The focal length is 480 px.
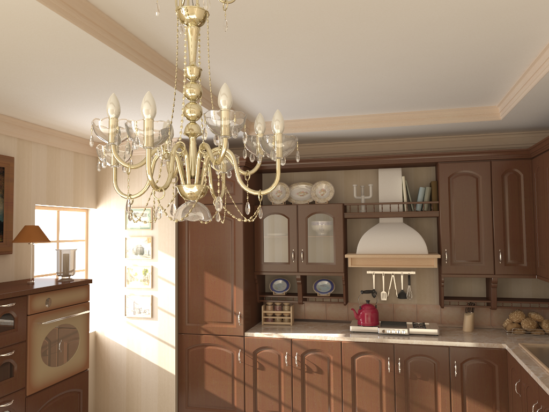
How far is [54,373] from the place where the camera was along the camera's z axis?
121 inches

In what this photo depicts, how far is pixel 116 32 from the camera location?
2.11 metres

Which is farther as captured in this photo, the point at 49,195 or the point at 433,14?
the point at 49,195

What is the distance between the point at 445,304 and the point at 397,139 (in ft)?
4.90

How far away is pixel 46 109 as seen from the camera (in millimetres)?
3149

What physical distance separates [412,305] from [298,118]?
6.32 feet

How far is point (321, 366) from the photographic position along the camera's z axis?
3810mm

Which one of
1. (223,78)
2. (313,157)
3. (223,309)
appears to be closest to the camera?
(223,78)

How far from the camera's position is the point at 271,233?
4.28 m

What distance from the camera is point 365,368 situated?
3723mm

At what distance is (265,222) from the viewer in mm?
4298

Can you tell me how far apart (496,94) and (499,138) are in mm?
964

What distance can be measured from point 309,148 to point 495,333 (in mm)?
2247

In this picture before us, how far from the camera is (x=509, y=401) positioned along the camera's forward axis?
343cm

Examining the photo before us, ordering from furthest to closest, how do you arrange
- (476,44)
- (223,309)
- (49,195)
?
(223,309)
(49,195)
(476,44)

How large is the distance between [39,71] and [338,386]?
119 inches

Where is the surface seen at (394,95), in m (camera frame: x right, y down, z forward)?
(0.83, -0.76, 3.27)

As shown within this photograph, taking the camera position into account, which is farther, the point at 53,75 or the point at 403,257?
the point at 403,257

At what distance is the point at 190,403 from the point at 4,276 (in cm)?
184

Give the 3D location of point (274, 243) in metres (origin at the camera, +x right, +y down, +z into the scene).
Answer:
(0.00, 0.34, 4.27)

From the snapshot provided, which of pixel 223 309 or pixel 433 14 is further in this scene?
pixel 223 309

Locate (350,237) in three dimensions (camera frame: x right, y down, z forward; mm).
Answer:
(701, 290, 4396)

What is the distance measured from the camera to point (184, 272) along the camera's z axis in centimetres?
414
